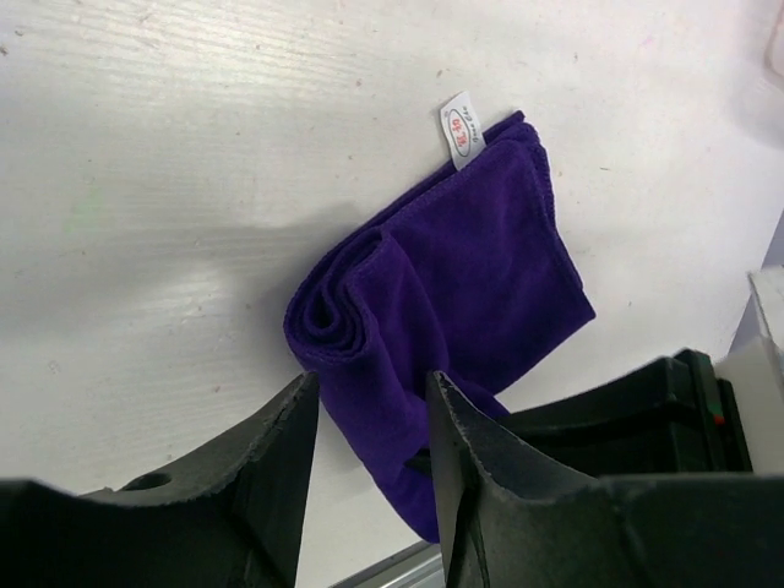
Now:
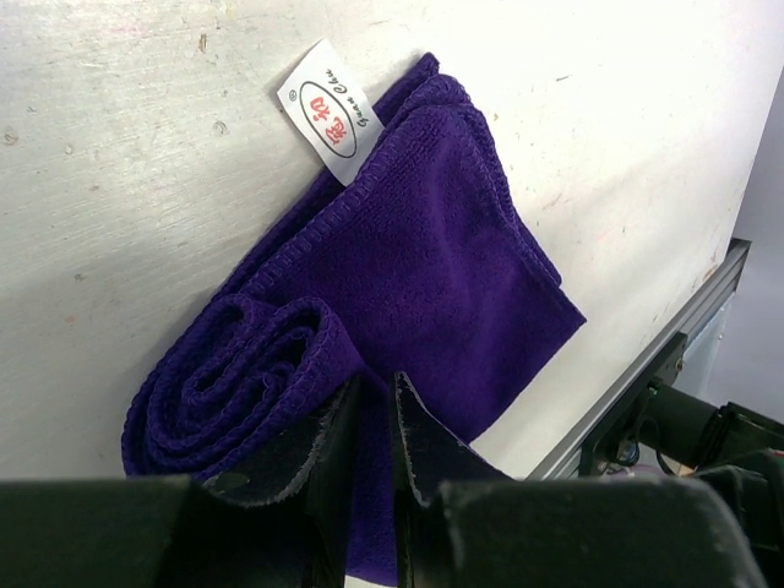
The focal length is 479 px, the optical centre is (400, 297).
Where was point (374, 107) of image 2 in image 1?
[483, 132]
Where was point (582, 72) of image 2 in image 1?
[608, 164]
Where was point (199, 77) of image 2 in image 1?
[408, 90]
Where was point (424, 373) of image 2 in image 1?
[475, 311]
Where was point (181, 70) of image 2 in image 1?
[403, 84]
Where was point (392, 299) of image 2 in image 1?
[470, 247]
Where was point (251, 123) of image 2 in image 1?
[423, 121]
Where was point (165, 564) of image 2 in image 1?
on the gripper
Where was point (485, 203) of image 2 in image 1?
[535, 211]
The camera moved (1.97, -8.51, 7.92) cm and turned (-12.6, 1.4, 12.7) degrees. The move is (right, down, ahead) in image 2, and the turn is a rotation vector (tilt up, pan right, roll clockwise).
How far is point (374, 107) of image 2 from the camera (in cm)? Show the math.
Same point in image 1: (483, 132)
Lens distortion: small
Without the rotation = (483, 132) rotated by (12.6, -1.4, -12.7) degrees = (425, -11)
Parallax in y = -11 − 107 = -118 px
Pixels from centre = -11 − 297 = -308 px
Depth = (focal length × move down − pixels from centre × move ahead) / parallax = (479 × (-8.51) − (-308) × 7.92) / (-118) = (-4076.29 − (-2439.36)) / (-118) = -1636.93 / (-118) = 13.9 cm
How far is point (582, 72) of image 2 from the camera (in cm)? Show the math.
Same point in image 1: (608, 164)
Lens distortion: small
Without the rotation = (608, 164) rotated by (12.6, -1.4, -12.7) degrees = (565, -3)
Parallax in y = -3 − 72 = -75 px
Pixels from centre = -3 − 297 = -300 px
Depth = (focal length × move down − pixels from centre × move ahead) / parallax = (479 × (-8.51) − (-300) × 7.92) / (-75) = (-4076.29 − (-2376)) / (-75) = -1700.29 / (-75) = 22.7 cm
